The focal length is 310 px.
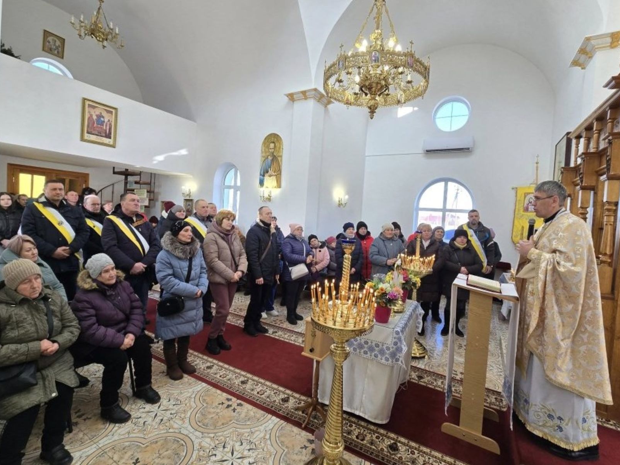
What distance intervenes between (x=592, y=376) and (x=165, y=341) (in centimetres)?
364

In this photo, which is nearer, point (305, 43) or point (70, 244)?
point (70, 244)

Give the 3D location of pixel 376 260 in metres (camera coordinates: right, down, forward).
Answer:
(1.16, 0.50, 5.31)

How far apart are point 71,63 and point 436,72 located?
11.5 m

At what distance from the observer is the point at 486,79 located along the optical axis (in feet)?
28.1

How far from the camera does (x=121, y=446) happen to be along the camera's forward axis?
2353mm

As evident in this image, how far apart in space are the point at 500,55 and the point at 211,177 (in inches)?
364

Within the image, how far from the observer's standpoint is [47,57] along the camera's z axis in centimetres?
966

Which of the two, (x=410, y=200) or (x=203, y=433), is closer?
(x=203, y=433)

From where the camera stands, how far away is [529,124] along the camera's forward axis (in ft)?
26.4

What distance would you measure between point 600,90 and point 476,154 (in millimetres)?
4431

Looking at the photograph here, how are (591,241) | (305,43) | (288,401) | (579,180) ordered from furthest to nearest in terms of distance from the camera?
1. (305,43)
2. (579,180)
3. (288,401)
4. (591,241)

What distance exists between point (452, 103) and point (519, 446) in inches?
370

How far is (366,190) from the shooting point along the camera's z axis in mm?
10484

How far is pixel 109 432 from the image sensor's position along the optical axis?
2.50 meters

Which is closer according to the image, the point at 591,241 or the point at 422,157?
the point at 591,241

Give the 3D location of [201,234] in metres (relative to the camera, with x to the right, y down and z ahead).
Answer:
(-1.73, 0.03, 5.01)

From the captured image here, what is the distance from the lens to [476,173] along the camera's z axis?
28.6ft

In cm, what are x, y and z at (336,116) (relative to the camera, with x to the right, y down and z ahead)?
(77, -329, 867)

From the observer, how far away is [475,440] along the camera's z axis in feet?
7.88

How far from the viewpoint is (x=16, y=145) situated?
676cm

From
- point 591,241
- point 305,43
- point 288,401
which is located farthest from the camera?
point 305,43

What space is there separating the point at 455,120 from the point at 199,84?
7.98 m
